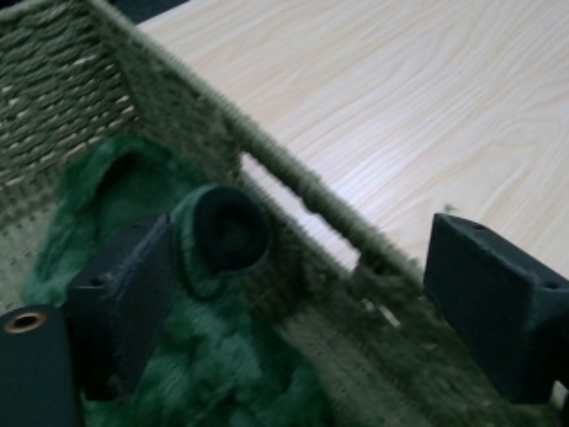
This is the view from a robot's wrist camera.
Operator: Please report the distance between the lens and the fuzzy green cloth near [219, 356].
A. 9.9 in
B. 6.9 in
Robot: B
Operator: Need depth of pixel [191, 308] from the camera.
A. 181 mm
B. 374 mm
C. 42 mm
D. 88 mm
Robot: A
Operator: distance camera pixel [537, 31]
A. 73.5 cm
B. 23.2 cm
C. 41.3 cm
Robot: C
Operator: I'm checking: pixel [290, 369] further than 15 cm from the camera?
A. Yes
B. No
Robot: A
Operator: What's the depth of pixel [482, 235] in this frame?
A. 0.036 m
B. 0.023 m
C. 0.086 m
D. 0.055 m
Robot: C
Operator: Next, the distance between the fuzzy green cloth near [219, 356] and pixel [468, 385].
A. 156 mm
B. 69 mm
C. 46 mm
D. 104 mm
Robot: D
